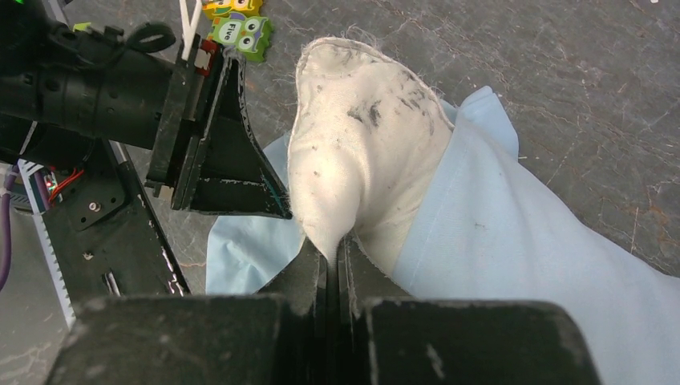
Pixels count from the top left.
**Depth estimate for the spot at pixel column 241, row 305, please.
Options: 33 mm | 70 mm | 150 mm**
33 mm

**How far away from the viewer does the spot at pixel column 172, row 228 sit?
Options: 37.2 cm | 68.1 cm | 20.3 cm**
37.2 cm

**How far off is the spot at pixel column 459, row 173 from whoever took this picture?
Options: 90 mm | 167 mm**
167 mm

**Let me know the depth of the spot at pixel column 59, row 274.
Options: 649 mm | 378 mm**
378 mm

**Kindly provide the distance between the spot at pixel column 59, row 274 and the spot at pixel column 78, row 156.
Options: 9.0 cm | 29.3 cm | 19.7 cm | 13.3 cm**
13.3 cm

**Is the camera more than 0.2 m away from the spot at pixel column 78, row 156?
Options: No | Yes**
Yes

